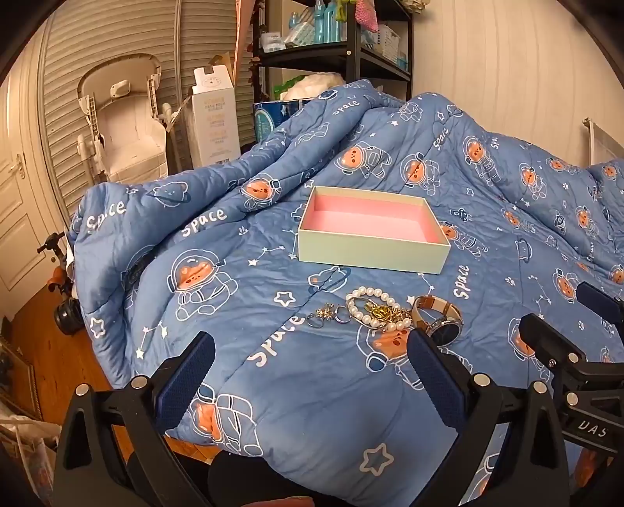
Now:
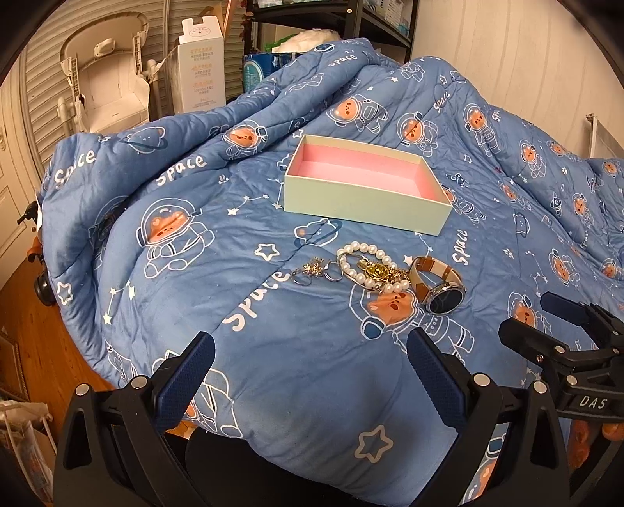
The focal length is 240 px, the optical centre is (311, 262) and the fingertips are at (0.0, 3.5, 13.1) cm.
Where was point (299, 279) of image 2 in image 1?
[313, 322]
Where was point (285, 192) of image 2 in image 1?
[299, 243]
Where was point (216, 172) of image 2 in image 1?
[236, 224]
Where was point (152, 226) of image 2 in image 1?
[181, 274]
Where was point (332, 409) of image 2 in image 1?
[340, 430]
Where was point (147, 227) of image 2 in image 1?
[176, 275]
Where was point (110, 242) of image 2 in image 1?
[142, 287]
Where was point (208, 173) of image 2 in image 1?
[228, 225]
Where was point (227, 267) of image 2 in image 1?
[250, 313]
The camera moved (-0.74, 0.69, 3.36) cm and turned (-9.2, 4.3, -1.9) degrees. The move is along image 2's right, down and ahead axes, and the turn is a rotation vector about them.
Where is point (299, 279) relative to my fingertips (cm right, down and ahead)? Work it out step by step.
Same point in image 1: (313, 322)
Lens distortion: small
With the camera's turn undone = (313, 322) rotated by (9.2, -4.3, 1.9) degrees = (294, 282)
Shift in x = 294 - 299 = -5 px, too small to triangulate
Depth by eye ~ 20.9 cm
Right of the camera = (x - centre x) * depth / focal length = (299 - 311) * 20.9 / 240 = -1.0 cm
Down from the camera = (y - centre y) * depth / focal length = (279 - 262) * 20.9 / 240 = 1.5 cm
Offset = (right, down, depth) - fingertips = (-1.0, 1.5, 20.9) - (0.0, 3.5, 13.1) = (-1.0, -2.0, 7.8) cm
Would closing now pinch that exact spot? no
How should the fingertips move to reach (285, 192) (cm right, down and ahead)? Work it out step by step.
Same point in image 1: (299, 243)
Lens distortion: too large to triangulate
Depth by eye ~ 25.7 cm
Right of the camera ~ -2.9 cm
Down from the camera ~ -7.8 cm
Offset = (right, down, depth) - fingertips = (-2.9, -7.8, 25.7) - (0.0, 3.5, 13.1) = (-2.9, -11.3, 12.6) cm
Would closing now pinch that exact spot? no
